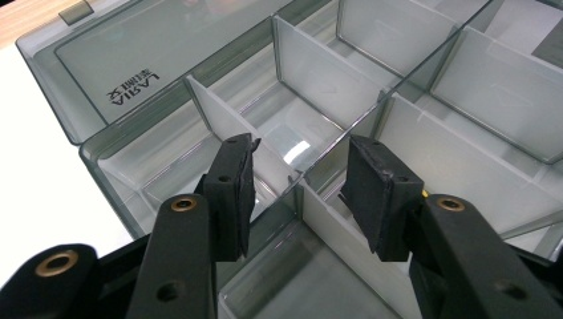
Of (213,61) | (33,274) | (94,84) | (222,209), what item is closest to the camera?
(33,274)

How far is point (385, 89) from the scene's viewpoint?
0.105 m

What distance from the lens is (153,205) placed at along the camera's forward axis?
0.434 ft

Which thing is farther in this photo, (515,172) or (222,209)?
(515,172)

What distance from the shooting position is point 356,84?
4.53 inches

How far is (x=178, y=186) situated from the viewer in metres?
0.136

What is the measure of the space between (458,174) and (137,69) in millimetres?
180

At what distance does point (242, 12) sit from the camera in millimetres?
195

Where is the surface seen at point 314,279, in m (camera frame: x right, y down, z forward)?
(0.013, 0.048, 0.114)

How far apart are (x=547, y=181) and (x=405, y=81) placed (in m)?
0.084

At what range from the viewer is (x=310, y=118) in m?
0.150

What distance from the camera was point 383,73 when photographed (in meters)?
0.162

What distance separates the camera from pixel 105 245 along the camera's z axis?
0.127 metres

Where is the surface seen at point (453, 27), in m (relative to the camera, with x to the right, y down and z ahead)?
(0.073, -0.056, 0.120)

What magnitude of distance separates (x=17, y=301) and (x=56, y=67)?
19.3 cm

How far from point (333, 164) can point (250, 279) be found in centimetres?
5.7

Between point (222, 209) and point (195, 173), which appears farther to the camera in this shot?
point (195, 173)
